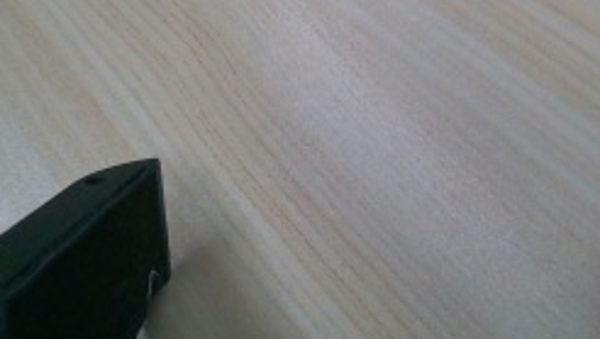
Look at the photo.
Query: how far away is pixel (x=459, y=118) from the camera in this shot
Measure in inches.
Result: 4.2 inches
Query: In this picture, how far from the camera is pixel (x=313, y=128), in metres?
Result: 0.110 metres
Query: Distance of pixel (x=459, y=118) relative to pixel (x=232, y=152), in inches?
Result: 1.9 inches
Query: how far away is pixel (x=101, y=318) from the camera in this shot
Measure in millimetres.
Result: 72 millimetres
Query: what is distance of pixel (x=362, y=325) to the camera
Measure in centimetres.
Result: 9.3 centimetres
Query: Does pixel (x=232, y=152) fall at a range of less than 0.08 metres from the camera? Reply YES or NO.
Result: NO
